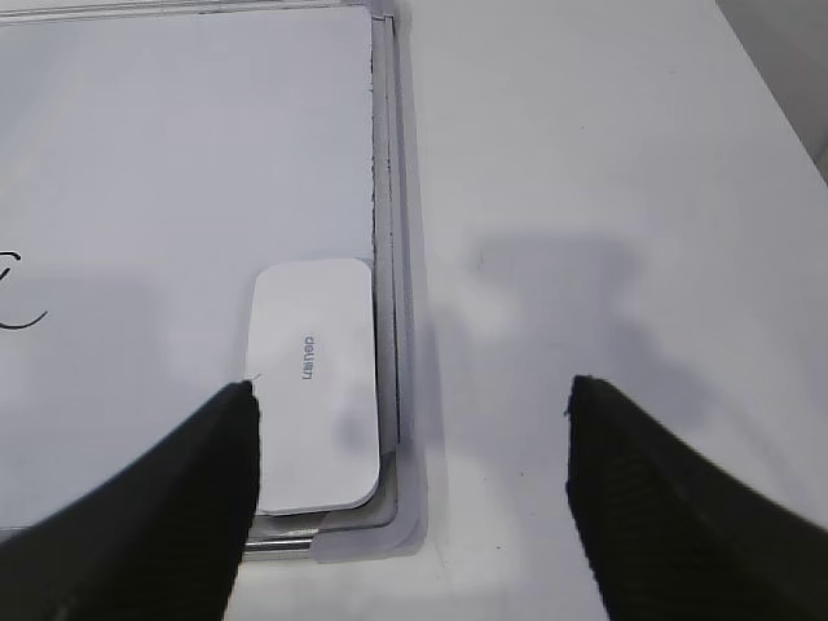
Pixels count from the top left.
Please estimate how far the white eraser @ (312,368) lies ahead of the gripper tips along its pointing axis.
15.2cm.

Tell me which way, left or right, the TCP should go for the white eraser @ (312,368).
Left.

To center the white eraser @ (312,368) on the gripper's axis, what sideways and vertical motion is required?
4.3cm to the left / 8.2cm down.

